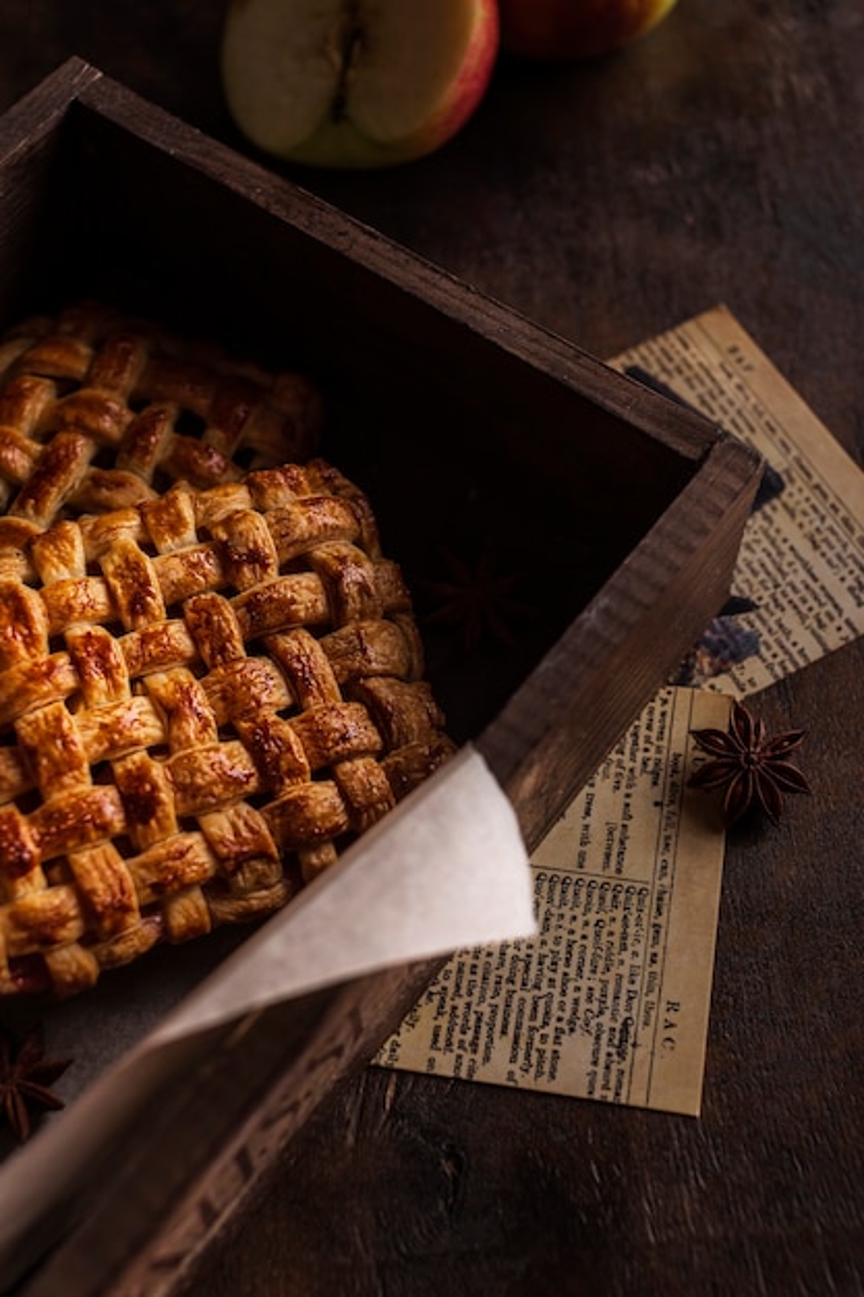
the star anise at 749,765 depth (from camera): 0.609 meters
the surface at 438,641 rearward offset from the surface at 519,724: 0.096 meters
distance from the star anise at 749,765 to the yellowed paper at 597,941: 0.054 meters
range the surface at 235,92 to the surface at 519,724: 0.238 meters
depth to the yellowed paper at 597,941: 0.598 meters
